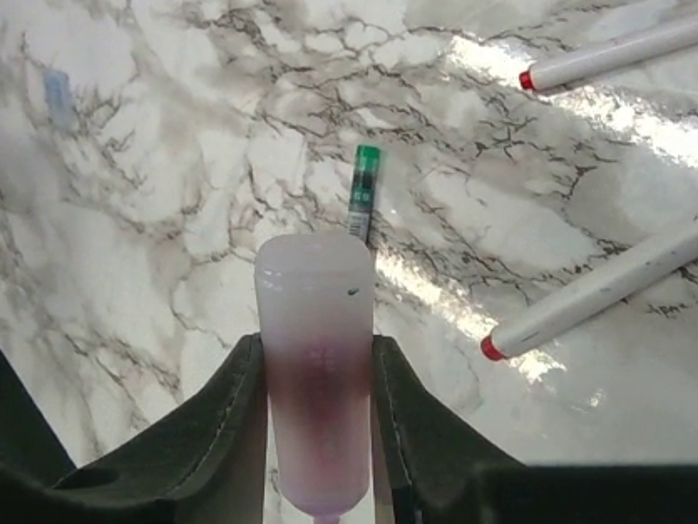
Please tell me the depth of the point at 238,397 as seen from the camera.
roughly 105 mm
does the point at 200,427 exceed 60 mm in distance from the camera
yep
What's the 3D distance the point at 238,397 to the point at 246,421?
roughly 5 mm
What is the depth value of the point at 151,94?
roughly 390 mm
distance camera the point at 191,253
roughly 365 mm
